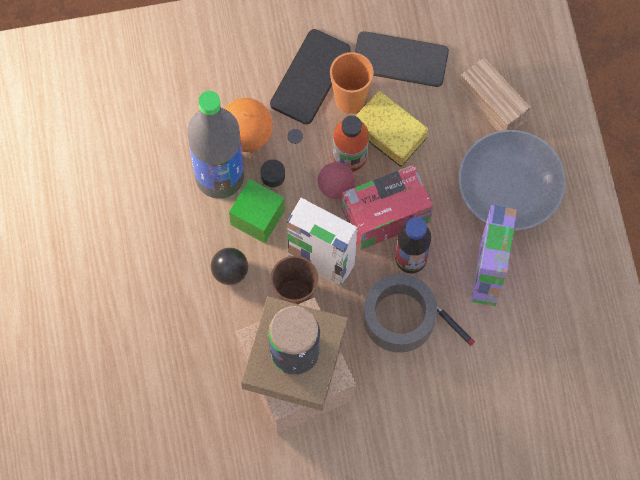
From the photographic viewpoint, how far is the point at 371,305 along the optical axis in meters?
2.732

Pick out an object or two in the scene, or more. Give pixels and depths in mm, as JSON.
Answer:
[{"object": "cap", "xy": [272, 173], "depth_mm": 2823}, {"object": "ball", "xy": [229, 266], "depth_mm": 2742}]

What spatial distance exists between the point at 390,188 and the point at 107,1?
1.251 metres

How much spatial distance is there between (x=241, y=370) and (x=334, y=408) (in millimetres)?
150

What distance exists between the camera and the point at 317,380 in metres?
2.607

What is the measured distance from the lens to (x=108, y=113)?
2.878m

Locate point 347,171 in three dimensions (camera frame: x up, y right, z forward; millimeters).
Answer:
(104, 42, 2796)

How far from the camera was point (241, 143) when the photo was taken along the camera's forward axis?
9.200 ft

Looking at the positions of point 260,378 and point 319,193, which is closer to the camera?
point 260,378

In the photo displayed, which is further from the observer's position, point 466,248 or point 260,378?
point 466,248

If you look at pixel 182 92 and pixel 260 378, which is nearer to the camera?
pixel 260 378

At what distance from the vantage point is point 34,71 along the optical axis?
9.513 ft

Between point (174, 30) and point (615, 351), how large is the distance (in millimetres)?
853

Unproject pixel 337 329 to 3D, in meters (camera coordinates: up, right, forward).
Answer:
(-0.128, 0.025, 2.631)

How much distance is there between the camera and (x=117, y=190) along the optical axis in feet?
9.312

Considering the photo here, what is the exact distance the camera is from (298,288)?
2.786 meters

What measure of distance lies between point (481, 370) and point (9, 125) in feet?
2.701

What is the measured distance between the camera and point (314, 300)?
2685 mm
